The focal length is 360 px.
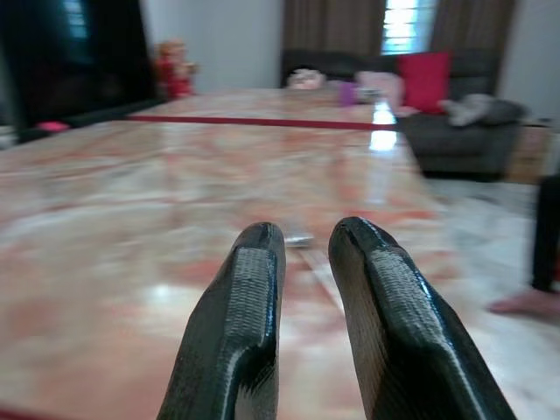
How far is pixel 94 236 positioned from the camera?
1.371ft

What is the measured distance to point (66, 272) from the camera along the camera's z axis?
35.2 centimetres

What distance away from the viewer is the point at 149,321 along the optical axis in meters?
0.288

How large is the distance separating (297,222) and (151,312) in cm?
20.7

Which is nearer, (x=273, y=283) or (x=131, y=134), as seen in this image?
(x=273, y=283)

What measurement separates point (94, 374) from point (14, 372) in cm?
5.7

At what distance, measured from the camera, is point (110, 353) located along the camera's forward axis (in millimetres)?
260

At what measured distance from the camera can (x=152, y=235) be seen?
418 millimetres

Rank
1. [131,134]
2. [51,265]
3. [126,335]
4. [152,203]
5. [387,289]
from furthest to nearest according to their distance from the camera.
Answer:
1. [131,134]
2. [152,203]
3. [51,265]
4. [126,335]
5. [387,289]

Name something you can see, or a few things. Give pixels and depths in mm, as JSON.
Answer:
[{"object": "spoon", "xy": [301, 239], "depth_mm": 400}]

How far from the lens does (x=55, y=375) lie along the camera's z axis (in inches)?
9.56

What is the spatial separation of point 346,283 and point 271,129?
902 mm

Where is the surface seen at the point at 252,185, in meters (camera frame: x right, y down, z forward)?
(-0.050, -0.040, 0.564)

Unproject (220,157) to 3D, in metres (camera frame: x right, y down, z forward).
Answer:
(-0.136, -0.115, 0.766)

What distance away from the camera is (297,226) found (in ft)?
1.426

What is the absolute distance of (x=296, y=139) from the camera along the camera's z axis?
874mm

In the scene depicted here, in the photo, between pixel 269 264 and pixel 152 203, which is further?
pixel 152 203
